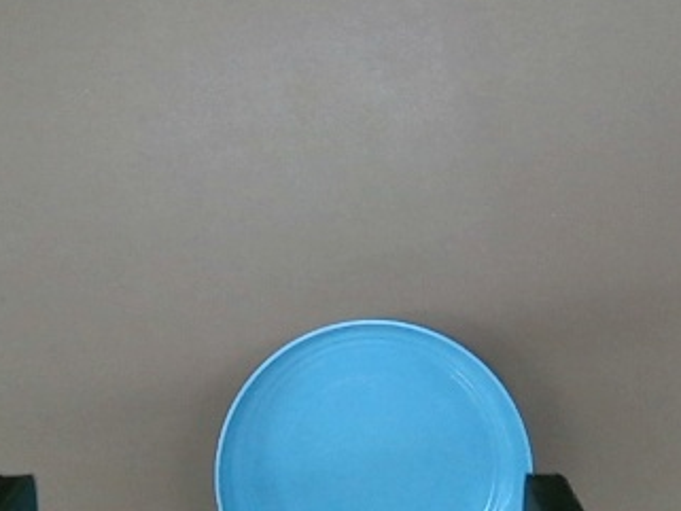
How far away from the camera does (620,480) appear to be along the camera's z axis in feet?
1.791

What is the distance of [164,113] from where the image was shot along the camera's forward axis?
53.3cm

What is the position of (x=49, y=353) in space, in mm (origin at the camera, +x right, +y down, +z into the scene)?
(-192, 64, 548)

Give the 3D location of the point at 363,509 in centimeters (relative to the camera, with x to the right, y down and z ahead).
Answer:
(1.5, 16.3, 54.5)

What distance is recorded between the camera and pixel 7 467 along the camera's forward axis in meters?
0.555

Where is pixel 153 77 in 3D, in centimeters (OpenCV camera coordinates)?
(-12.3, -11.7, 53.1)

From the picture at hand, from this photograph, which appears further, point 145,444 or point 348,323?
point 145,444

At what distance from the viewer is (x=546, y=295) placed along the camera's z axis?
0.538 metres

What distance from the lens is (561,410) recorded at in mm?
544

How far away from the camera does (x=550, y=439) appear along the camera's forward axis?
545 millimetres

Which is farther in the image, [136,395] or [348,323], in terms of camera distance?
[136,395]

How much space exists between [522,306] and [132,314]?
0.255 m

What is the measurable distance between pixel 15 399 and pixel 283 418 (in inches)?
7.02

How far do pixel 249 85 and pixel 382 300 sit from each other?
165mm

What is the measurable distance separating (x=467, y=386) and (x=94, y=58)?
1.062ft

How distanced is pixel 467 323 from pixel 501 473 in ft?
0.317

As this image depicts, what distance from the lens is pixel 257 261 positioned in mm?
540

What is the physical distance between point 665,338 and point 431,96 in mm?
217

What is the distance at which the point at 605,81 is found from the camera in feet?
1.723

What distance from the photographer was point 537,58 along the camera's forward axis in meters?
0.525
